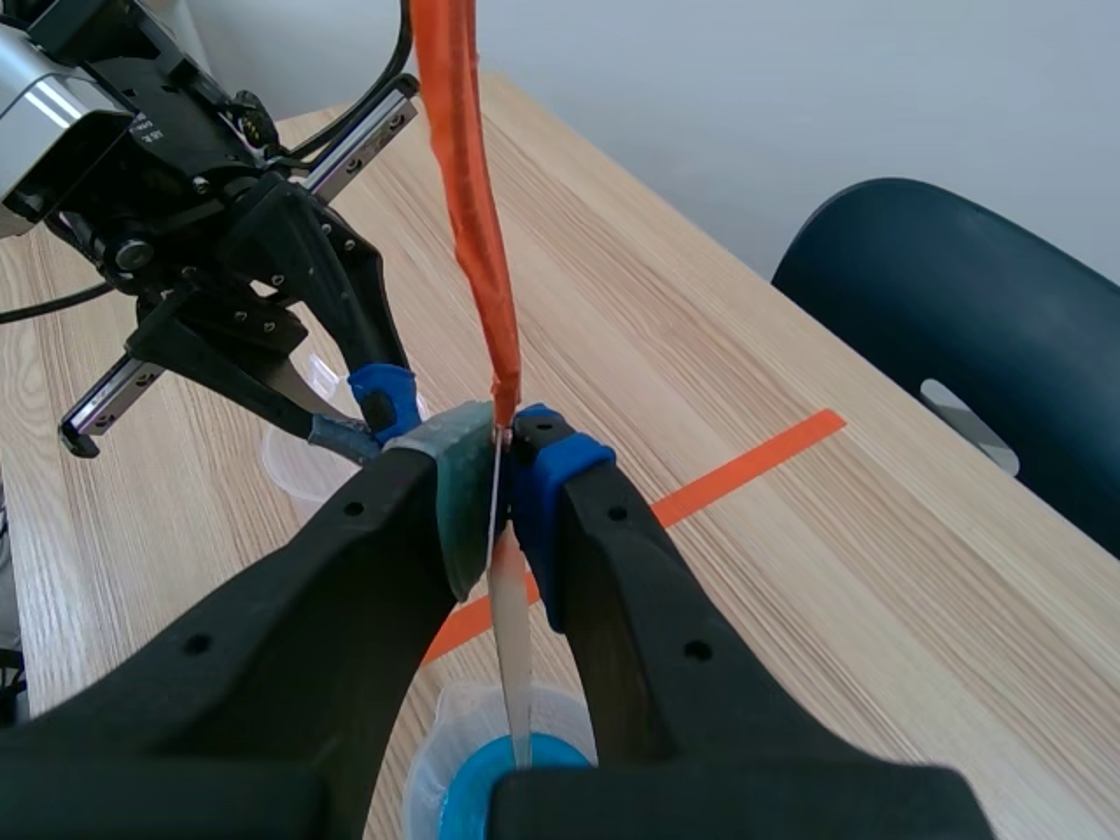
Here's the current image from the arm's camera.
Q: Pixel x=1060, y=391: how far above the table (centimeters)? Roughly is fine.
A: 2 centimetres.
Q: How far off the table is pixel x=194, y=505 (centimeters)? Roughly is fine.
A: 0 centimetres.
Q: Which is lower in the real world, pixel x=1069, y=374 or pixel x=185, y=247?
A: Pixel x=1069, y=374.
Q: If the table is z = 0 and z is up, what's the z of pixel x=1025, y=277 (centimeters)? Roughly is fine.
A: 6 centimetres.
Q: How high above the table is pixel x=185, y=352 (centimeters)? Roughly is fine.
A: 23 centimetres.
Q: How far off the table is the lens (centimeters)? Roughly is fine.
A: 40 centimetres.
